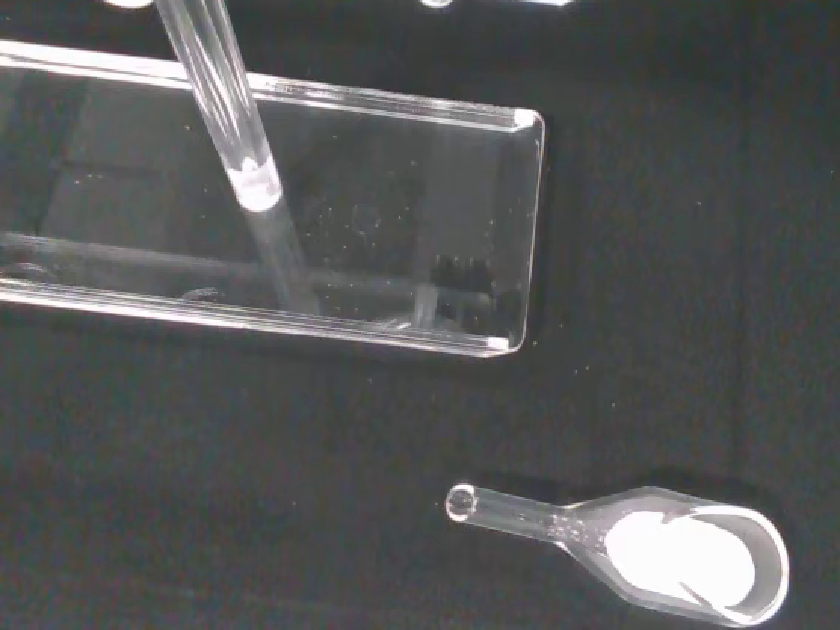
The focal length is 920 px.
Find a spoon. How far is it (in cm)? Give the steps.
Location: (665, 556)
Opposite edges: (446, 503), (788, 578)
Apparent size = sqrt((788 - 446)^2 + (578 - 503)^2) = 350 px
Actual size ≈ 10.7 cm
Depth = focal length * actual size / apparent size = 920 * 10.7 / 350 = 28.1 cm
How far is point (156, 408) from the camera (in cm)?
30.3
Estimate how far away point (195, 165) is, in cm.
33.7
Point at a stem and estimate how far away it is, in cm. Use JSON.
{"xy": [228, 117], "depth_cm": 27.1}
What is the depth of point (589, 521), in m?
0.290
